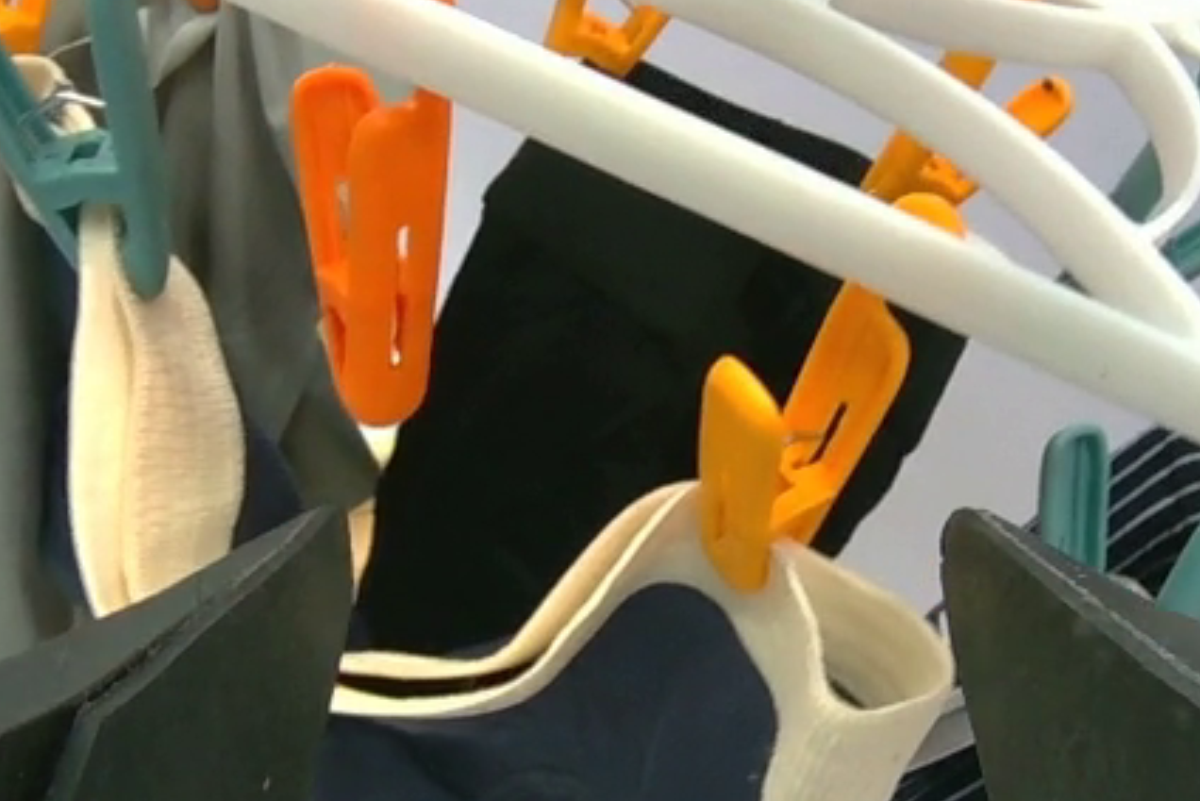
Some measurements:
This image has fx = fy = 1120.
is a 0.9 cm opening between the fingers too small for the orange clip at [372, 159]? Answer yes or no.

yes

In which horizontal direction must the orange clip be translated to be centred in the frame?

right

